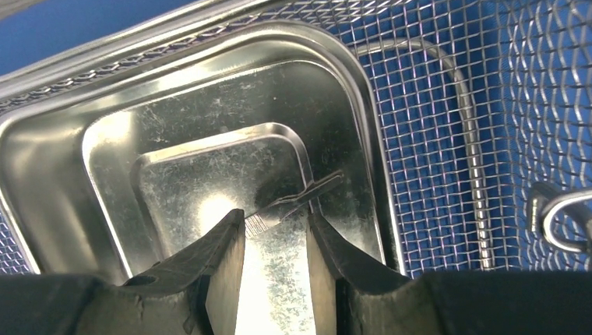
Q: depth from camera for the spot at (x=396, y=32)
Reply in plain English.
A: Close to 5.4 inches.
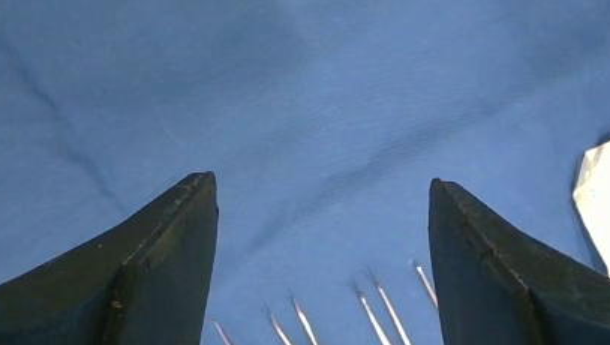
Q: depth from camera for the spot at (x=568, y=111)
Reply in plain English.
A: Close to 11.2 inches.
